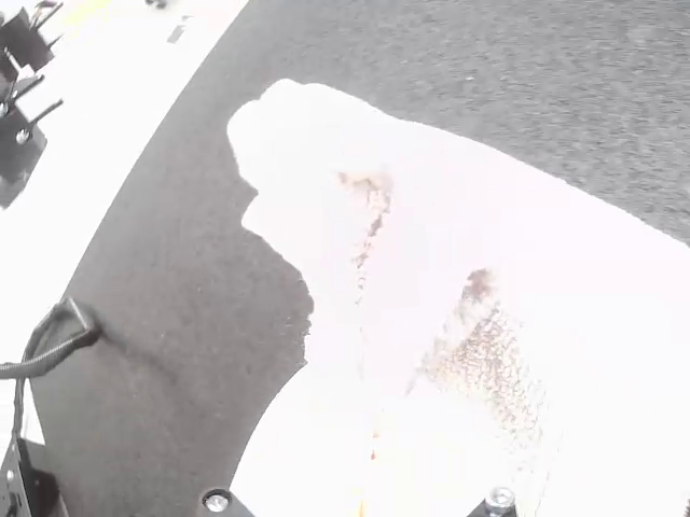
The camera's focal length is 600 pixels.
* **depth reading for pixel x=666, y=180:** 0.21 m
* **depth of pixel x=222, y=266:** 0.38 m
* **pixel x=30, y=227/pixel x=205, y=41 farther from lens:** Pixel x=30, y=227
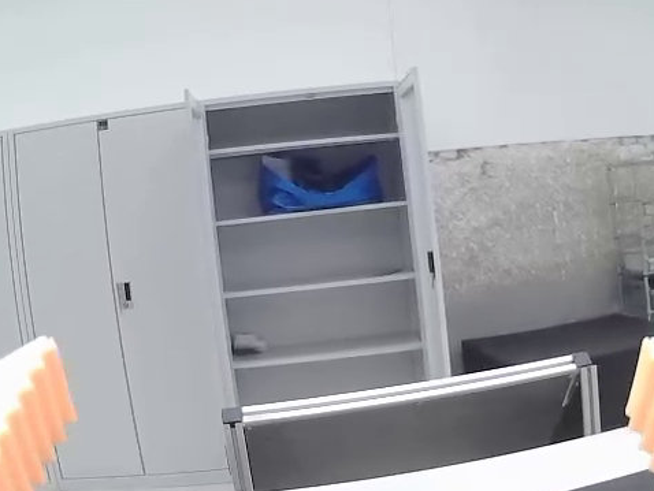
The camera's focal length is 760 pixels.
* **depth reading for pixel x=80, y=226:** 3.59 m
* **depth of pixel x=590, y=185:** 4.33 m
* **pixel x=645, y=28/pixel x=204, y=473 farther from lens:** Pixel x=645, y=28
